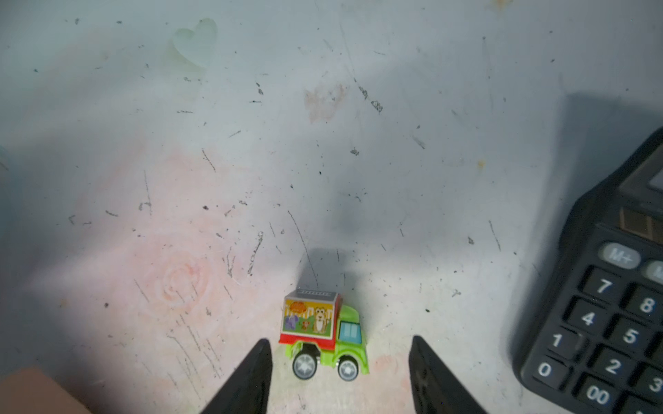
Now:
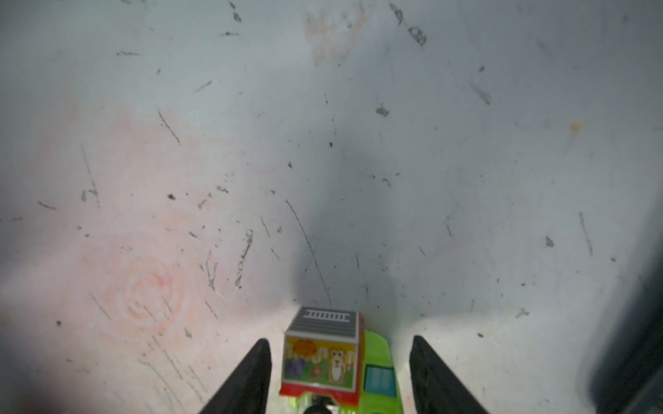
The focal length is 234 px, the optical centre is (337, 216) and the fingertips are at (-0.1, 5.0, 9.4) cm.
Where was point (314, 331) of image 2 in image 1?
[305, 297]
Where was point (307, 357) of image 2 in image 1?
[299, 314]
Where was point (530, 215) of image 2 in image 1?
[456, 222]
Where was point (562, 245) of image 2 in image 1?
[479, 243]
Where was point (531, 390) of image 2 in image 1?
[467, 354]
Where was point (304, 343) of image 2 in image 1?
[298, 304]
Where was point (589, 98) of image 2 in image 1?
[487, 146]
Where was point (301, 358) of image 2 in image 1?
[295, 315]
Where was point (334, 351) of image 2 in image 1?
[318, 309]
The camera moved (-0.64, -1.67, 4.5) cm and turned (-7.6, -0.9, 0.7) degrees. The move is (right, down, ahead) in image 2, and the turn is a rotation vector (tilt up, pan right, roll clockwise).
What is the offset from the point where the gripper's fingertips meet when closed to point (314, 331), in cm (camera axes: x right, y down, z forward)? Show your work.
Same point in image 1: (305, 297)
Lens distortion: small
With the camera's turn undone = (305, 297) rotated by (7.6, 0.9, -0.7) degrees = (311, 264)
Parallax in y = 264 − 331 = -67 px
Pixels from centre = 264 − 216 = 48 px
Depth = (focal length × move down − pixels from centre × move ahead) / parallax = (234 × (-1.67) − 48 × 4.5) / (-67) = (-390.78 − 216) / (-67) = -606.78 / (-67) = 9.1 cm
Right of the camera ≈ -0.9 cm
Down from the camera ≈ 4.2 cm
From the fingertips = (right, down, depth) − fingertips = (-0.9, 4.2, 9.1) − (-0.1, 5.0, 9.4) = (-0.8, -0.8, -0.3) cm
If I closed now, would that point be between the fingertips? yes
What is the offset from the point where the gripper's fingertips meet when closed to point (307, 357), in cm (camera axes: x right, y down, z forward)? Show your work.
Same point in image 1: (299, 314)
Lens distortion: small
With the camera's turn undone = (299, 314) rotated by (7.6, 0.9, -0.7) degrees = (305, 279)
Parallax in y = 279 − 357 = -78 px
Pixels from centre = 279 − 216 = 63 px
Depth = (focal length × move down − pixels from centre × move ahead) / parallax = (234 × (-1.67) − 63 × 4.5) / (-78) = (-390.78 − 283.5) / (-78) = -674.28 / (-78) = 8.6 cm
Right of the camera ≈ -1.1 cm
Down from the camera ≈ 4.9 cm
From the fingertips = (right, down, depth) − fingertips = (-1.1, 4.9, 8.6) − (-0.1, 5.0, 9.4) = (-1.0, -0.1, -0.8) cm
If I closed now, would that point be between the fingertips? yes
